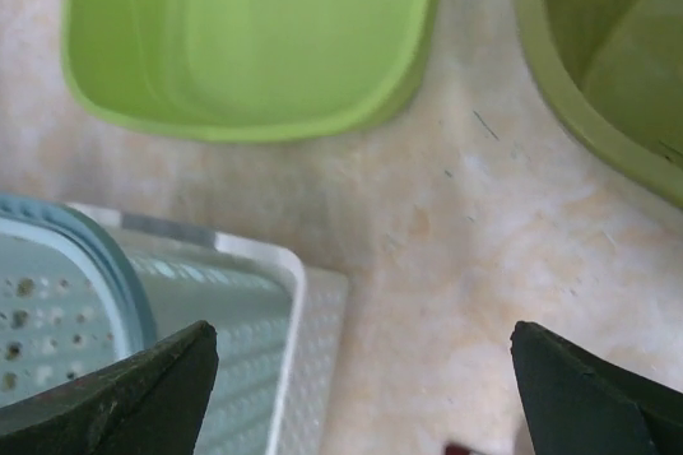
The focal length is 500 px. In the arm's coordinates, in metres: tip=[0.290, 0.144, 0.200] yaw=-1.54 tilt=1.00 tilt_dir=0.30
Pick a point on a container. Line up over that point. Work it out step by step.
Container: at (242, 47)
Where the gripper would land: (480, 315)
Gap right in the picture ≈ -0.183 m
Gap up in the picture ≈ 0.208 m
Picture right, in the arm's axes = (cos(yaw), sin(yaw)) = (cos(-1.54), sin(-1.54)) = (0.031, -1.000)
Picture up, in the arm's axes = (-sin(yaw), cos(yaw)) = (1.000, 0.031)
Move = gap right * picture right + gap up * picture up = -0.183 * (0.031, -1.000) + 0.208 * (1.000, 0.031) = (0.202, 0.189) m
Goal = tip + move = (0.290, 0.144) + (0.202, 0.189) = (0.492, 0.333) m
Length of the move = sqrt(0.202^2 + 0.189^2) = 0.277 m
Lined up before the move (within 0.02 m)? 0.277 >= 0.02, so no
